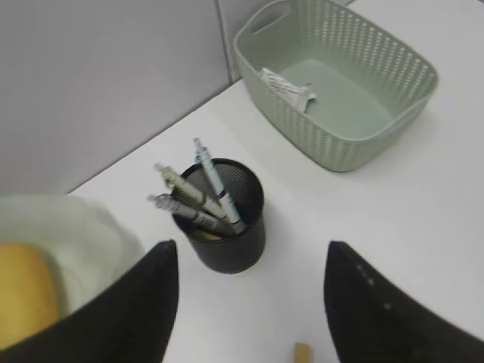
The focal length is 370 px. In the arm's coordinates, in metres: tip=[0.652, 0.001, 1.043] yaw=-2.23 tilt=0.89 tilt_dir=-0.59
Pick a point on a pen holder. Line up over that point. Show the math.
Pen holder: at (227, 246)
Where the gripper would land: (266, 342)
Gap right in the picture ≈ -0.031 m
Gap up in the picture ≈ 0.067 m
Picture right, in the arm's axes = (cos(yaw), sin(yaw)) = (cos(-2.23), sin(-2.23)) = (-0.612, -0.790)
Picture up, in the arm's axes = (-sin(yaw), cos(yaw)) = (0.790, -0.612)
Move = gap right · picture right + gap up · picture up = -0.031 · (-0.612, -0.790) + 0.067 · (0.790, -0.612) = (0.072, -0.017) m
Goal = tip + move = (0.652, 0.001) + (0.072, -0.017) = (0.724, -0.016) m
Distance to move = √(0.072² + (-0.017)²) = 0.074 m
Lined up to begin with (within 0.02 m)? 0.074 ≥ 0.02, so no
